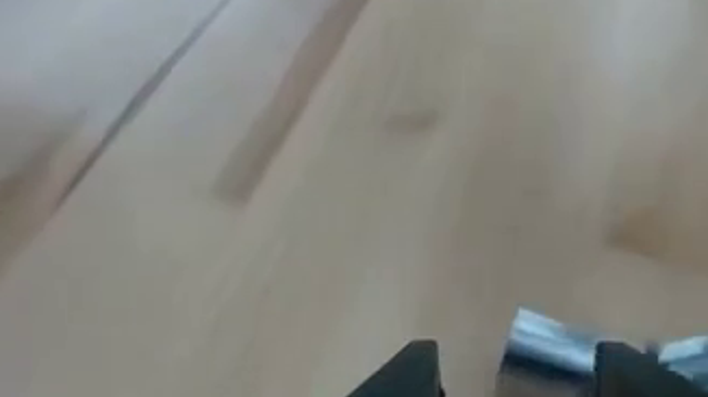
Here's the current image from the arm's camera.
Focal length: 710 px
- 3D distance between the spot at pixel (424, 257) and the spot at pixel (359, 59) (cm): 7.8
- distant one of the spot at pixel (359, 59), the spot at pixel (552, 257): spot at pixel (359, 59)
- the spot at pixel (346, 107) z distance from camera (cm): 20.5
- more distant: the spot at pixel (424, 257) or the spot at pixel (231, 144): spot at pixel (231, 144)
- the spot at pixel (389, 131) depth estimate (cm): 19.7
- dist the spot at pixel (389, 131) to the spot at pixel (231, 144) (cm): 4.3
